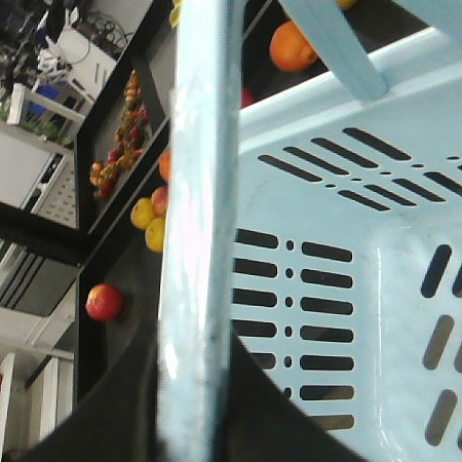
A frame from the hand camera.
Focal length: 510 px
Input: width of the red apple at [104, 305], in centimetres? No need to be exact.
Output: 9cm.
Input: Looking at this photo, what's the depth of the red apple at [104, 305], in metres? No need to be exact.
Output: 1.24m.
